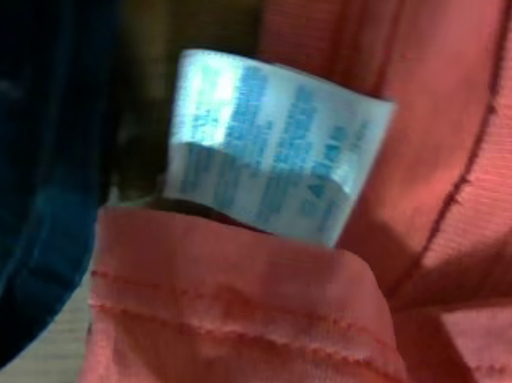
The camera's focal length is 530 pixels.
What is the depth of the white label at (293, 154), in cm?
9.4
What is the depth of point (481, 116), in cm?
9.6
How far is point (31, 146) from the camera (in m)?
0.074
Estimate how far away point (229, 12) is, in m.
0.088
